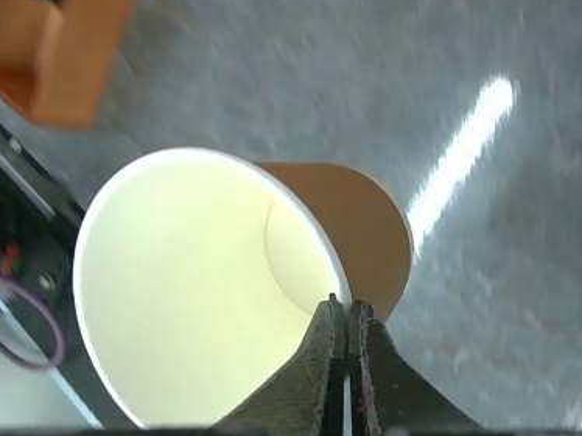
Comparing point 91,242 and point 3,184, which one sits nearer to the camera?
point 91,242

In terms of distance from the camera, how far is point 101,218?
173 mm

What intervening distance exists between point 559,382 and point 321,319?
24.0 centimetres

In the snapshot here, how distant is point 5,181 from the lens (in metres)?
0.577

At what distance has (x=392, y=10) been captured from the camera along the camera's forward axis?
35.7cm

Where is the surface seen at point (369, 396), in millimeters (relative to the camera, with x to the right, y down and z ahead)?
(12, 26, 88)

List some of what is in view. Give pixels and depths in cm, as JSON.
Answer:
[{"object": "takeout coffee cup", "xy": [176, 279], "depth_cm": 20.4}]

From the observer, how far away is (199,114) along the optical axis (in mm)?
448

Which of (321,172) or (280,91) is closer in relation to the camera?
(321,172)

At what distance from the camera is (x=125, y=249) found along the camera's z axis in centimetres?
18.5

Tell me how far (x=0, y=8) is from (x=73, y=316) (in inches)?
10.02

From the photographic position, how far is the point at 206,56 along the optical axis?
442 mm

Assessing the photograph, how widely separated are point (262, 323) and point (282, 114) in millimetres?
214

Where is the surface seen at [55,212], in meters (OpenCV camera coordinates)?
(-0.202, -0.004, 0.550)

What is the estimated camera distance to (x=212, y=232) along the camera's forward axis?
8.31 inches

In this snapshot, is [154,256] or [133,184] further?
[154,256]

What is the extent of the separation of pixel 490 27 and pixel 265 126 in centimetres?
16.1

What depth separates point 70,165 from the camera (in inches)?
21.06
